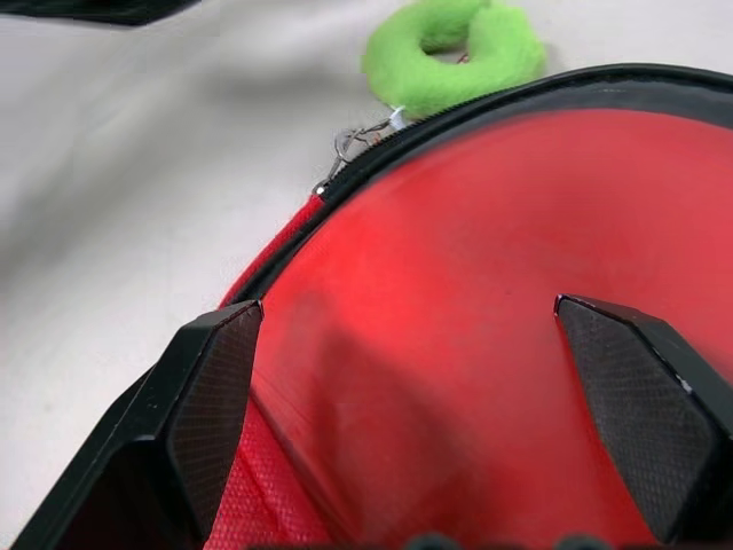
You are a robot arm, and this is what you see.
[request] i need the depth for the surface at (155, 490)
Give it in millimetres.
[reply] 61
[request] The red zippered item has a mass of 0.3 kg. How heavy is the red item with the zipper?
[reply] It has a mass of 0.3 kg.
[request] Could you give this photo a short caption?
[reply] Gripper over a red zippered case
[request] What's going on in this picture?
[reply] Two dark gripper fingers are positioned over a red case with a black zippered edge, with a fuzzy green ring lying beside it on a pale surface.
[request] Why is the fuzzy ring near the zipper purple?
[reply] The fuzzy ring isn't purple; it's bright green.
